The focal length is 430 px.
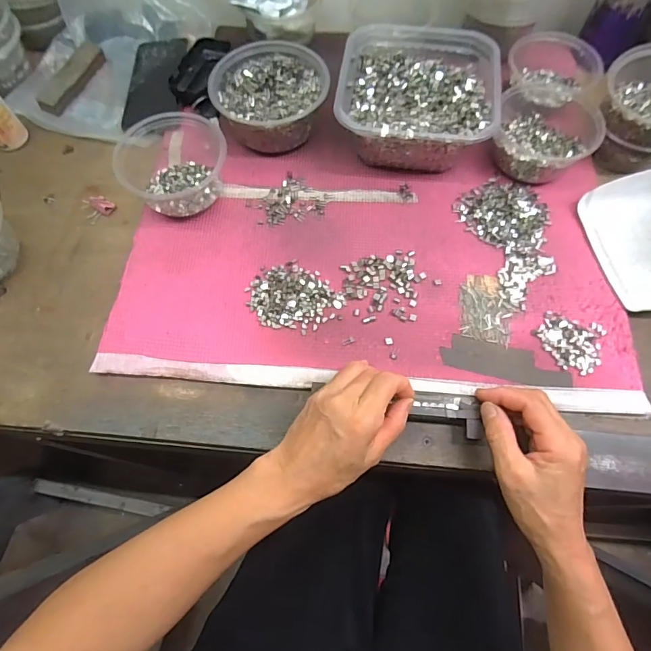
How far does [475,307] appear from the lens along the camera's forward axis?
0.434 metres

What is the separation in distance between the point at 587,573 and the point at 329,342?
27.3 centimetres

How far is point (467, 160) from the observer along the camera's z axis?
0.510m

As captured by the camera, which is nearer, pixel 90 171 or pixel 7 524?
pixel 90 171

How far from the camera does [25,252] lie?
0.477 metres

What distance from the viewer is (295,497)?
32.2 cm

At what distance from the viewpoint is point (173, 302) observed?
17.38 inches

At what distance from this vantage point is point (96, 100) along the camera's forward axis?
572 millimetres

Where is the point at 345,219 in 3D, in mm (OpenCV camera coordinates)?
(22, -120, 480)

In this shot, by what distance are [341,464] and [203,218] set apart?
1.047 ft

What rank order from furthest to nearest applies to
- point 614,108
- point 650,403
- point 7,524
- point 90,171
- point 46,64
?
point 7,524, point 46,64, point 90,171, point 614,108, point 650,403

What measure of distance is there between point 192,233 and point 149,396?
18.5 centimetres

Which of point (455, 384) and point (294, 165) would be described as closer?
point (455, 384)

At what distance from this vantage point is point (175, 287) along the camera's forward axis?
17.70 inches

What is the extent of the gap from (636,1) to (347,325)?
1.723 ft

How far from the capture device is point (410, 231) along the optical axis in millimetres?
475

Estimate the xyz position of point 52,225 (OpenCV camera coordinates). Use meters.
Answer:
(-0.314, -0.115, 0.490)

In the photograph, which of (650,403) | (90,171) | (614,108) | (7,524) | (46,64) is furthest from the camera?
(7,524)

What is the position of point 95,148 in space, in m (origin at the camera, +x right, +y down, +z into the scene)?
(-0.296, -0.228, 0.548)

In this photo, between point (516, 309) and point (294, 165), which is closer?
point (516, 309)

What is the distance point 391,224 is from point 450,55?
0.224m

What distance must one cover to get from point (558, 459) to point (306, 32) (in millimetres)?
587

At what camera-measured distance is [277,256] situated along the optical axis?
46.3cm
